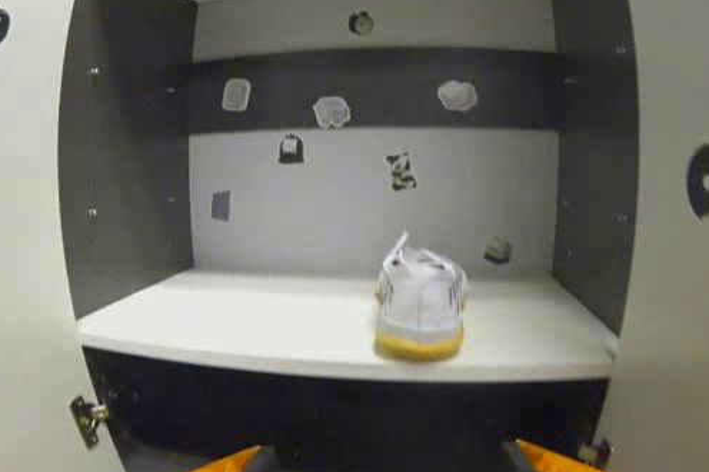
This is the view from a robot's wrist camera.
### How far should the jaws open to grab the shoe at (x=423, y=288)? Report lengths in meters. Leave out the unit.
0.066

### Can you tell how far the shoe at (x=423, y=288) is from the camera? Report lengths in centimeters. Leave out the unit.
33.7

